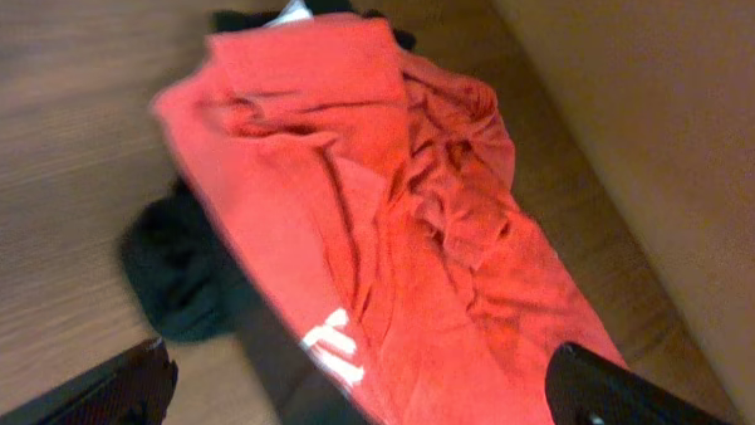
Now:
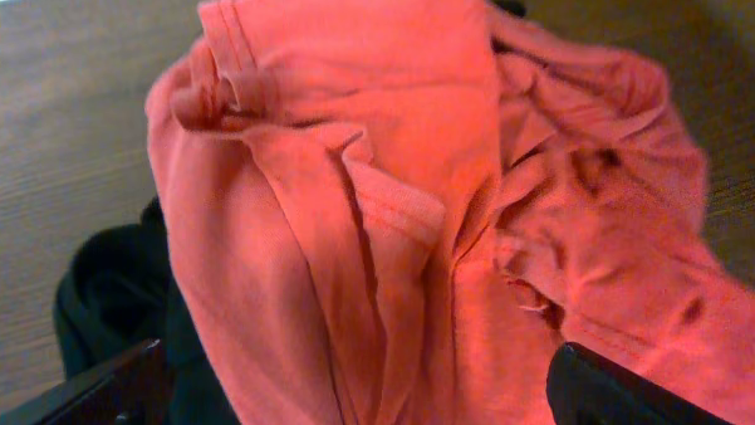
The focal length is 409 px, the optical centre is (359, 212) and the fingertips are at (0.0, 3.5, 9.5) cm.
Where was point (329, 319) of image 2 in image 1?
[327, 246]
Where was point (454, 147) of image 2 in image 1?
[384, 144]
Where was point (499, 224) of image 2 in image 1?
[410, 189]
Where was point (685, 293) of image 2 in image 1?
[501, 222]
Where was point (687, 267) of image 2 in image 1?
[503, 208]
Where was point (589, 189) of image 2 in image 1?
[455, 166]
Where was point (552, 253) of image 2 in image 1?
[437, 204]
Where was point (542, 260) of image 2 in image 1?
[433, 209]
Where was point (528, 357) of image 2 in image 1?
[426, 260]
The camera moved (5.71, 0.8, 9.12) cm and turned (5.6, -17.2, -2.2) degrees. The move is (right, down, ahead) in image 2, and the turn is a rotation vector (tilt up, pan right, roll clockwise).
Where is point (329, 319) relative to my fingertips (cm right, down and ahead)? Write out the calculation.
Match in image 1: (327, 246)
Lens distortion: small
Corrected for the turn = (327, 246) rotated by (-5.6, 17.2, 2.2) degrees = (450, 289)
Disparity in x = 450 - 329 = 121 px
Pixels from centre = 450 - 359 = 91 px
Depth = (focal length * move right - pixels from centre * move ahead) / disparity = (409 * 5.71 - 91 * 9.12) / 121 = (2335.39 - 829.92) / 121 = 1505.47 / 121 = 12.4 cm
Right of the camera = (x - centre x) * depth / focal length = (329 - 359) * 12.4 / 409 = -0.9 cm
Down from the camera = (y - centre y) * depth / focal length = (319 - 212) * 12.4 / 409 = 3.2 cm
From the fingertips = (right, down, depth) - fingertips = (-0.9, 3.2, 12.4) - (0.0, 3.5, 9.5) = (-0.9, -0.3, 2.9) cm
If I closed now, would that point be between the fingertips? no
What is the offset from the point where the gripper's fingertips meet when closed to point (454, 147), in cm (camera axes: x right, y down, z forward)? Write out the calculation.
Match in image 1: (384, 144)
Lens distortion: small
Corrected for the turn = (384, 144) rotated by (-5.6, 17.2, 2.2) degrees = (515, 185)
Disparity in x = 515 - 454 = 61 px
Pixels from centre = 515 - 359 = 156 px
Depth = (focal length * move right - pixels from centre * move ahead) / disparity = (409 * 5.71 - 156 * 9.12) / 61 = (2335.39 - 1422.72) / 61 = 912.67 / 61 = 15.0 cm
Right of the camera = (x - centre x) * depth / focal length = (454 - 359) * 15.0 / 409 = 3.5 cm
Down from the camera = (y - centre y) * depth / focal length = (147 - 212) * 15.0 / 409 = -2.4 cm
From the fingertips = (right, down, depth) - fingertips = (3.5, -2.4, 15.0) - (0.0, 3.5, 9.5) = (3.5, -5.9, 5.5) cm
If I closed now, would that point be between the fingertips? no
